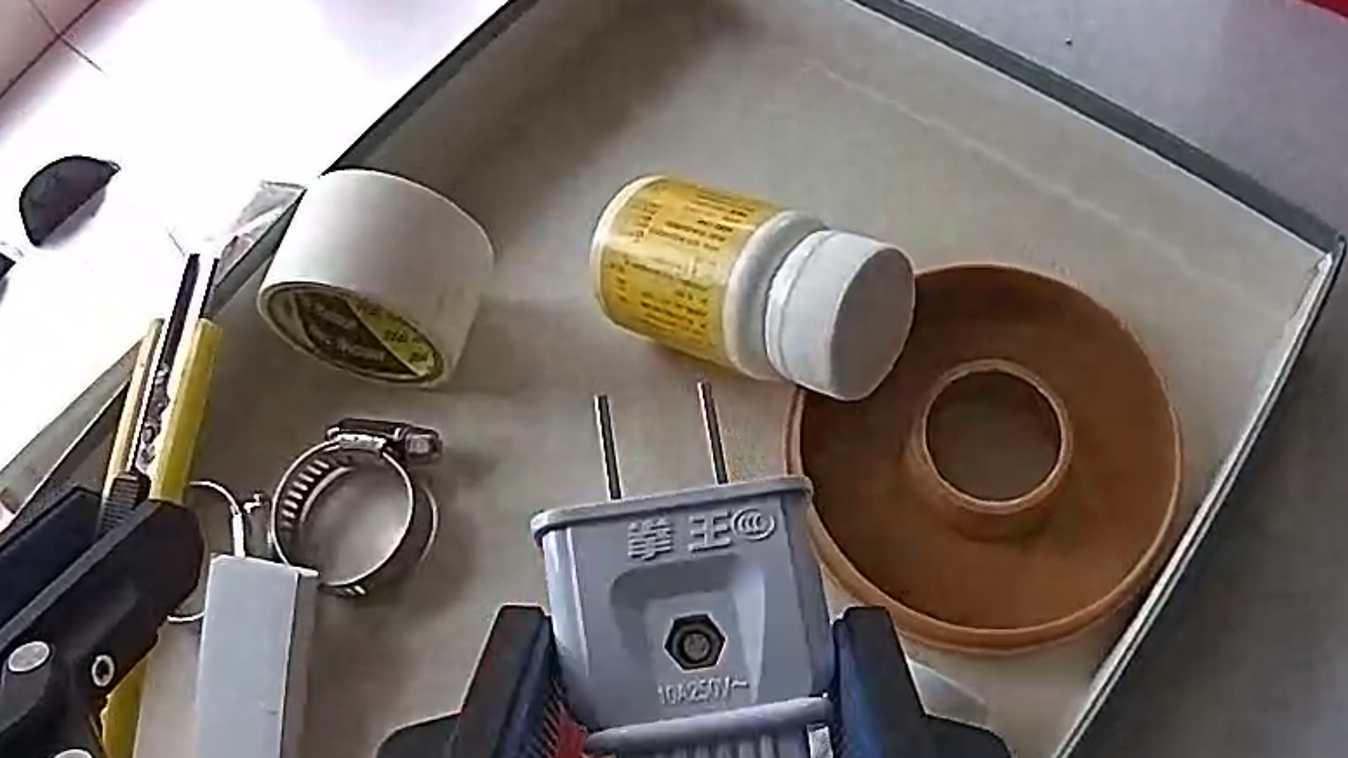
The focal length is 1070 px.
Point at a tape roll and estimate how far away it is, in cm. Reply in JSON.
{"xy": [380, 277], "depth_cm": 21.3}
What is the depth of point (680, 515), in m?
0.12
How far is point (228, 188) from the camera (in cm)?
102.1
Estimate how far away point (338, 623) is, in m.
0.22
